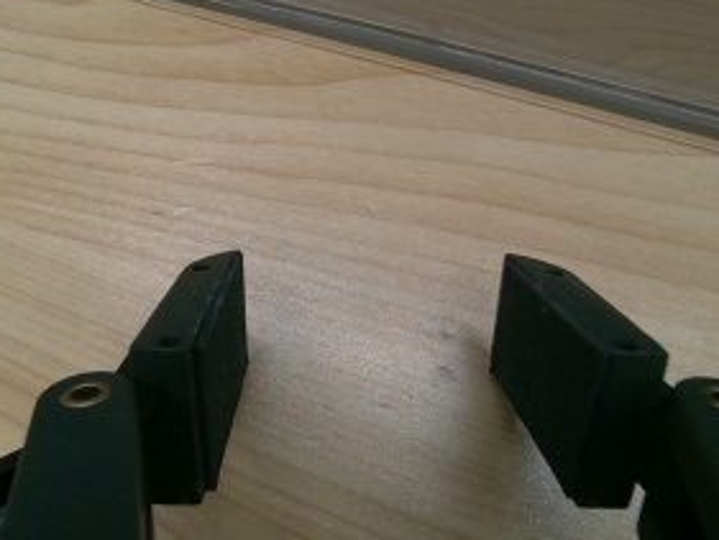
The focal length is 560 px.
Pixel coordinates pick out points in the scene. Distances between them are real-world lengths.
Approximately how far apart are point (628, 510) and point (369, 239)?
0.07 metres

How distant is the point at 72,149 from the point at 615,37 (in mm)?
151

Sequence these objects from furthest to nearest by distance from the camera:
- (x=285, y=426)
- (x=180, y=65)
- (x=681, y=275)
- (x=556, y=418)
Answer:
(x=180, y=65)
(x=681, y=275)
(x=285, y=426)
(x=556, y=418)

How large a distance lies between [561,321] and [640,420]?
15mm

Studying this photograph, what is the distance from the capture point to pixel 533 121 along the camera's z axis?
14.7cm

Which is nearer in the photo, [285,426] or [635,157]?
[285,426]

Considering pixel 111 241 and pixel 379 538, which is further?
pixel 111 241

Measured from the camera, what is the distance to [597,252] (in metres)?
0.13

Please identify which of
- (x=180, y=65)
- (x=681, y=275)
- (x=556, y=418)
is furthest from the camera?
(x=180, y=65)

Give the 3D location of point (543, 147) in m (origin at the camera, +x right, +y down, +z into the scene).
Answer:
(0.046, -0.031, 0.143)

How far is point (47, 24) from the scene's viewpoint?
15.6 cm

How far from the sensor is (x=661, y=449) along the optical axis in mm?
67

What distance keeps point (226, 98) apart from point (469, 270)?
0.08 meters

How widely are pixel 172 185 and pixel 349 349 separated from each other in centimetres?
5.8

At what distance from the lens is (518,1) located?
17.0 centimetres

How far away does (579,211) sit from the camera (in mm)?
134

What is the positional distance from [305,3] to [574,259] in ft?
0.34

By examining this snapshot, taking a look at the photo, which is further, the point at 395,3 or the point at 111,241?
the point at 395,3

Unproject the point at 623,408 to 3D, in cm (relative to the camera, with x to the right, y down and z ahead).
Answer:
(3.2, 1.7, 6.9)

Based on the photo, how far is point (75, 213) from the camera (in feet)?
0.41

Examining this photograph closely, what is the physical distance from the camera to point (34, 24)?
0.16 m

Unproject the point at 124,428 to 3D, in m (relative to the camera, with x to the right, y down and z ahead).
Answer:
(-0.026, 0.017, 0.059)

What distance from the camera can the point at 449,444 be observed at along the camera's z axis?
0.346 ft
